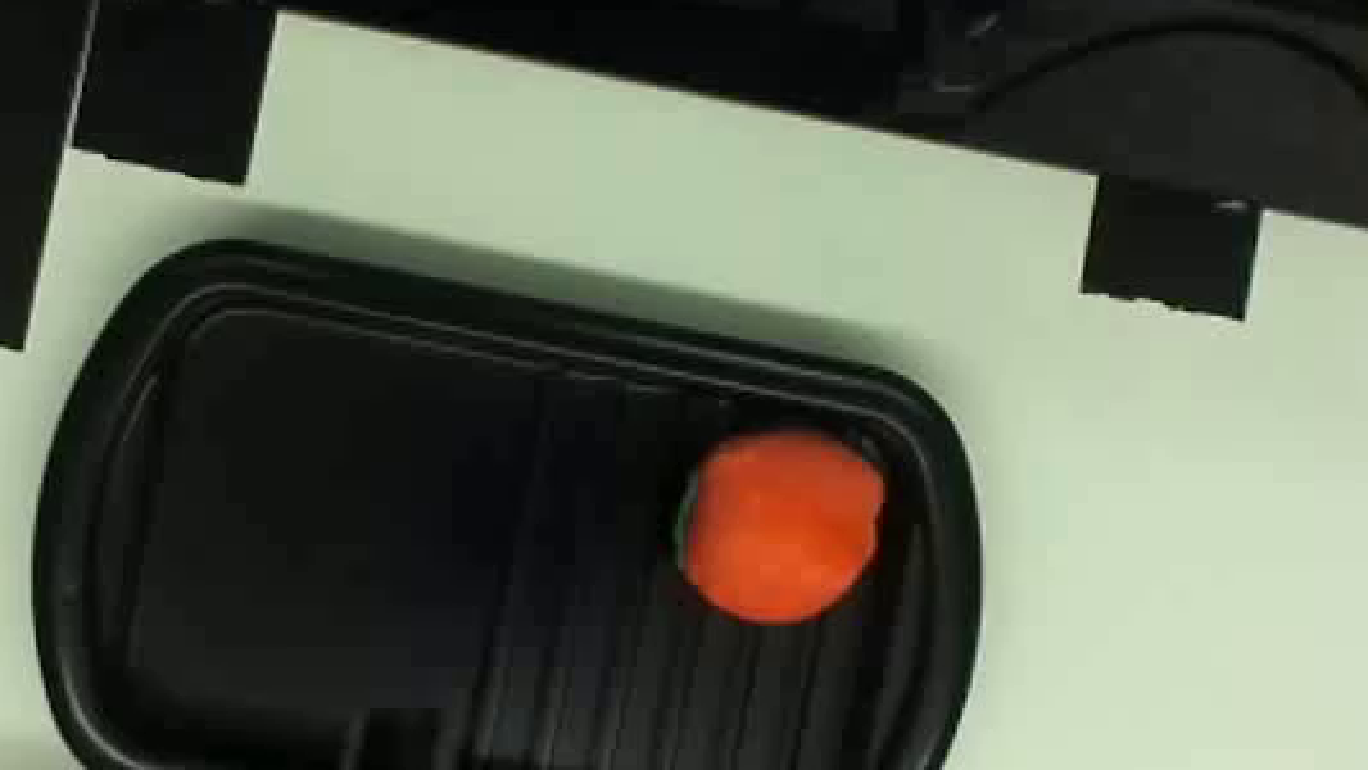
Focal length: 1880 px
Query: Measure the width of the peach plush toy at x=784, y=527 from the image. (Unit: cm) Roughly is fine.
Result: about 5 cm
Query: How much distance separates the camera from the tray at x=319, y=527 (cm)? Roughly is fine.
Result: about 54 cm
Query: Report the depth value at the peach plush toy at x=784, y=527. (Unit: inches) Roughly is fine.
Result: about 19 in
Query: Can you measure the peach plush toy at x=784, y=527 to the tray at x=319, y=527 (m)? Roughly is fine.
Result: about 0.14 m
